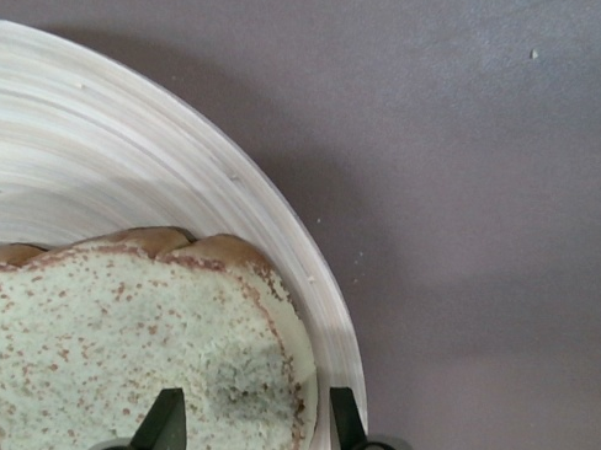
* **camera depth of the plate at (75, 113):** 0.163m
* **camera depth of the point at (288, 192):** 0.198m
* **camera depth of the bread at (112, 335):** 0.173m
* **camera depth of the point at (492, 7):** 0.179m
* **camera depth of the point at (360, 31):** 0.183m
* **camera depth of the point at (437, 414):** 0.215m
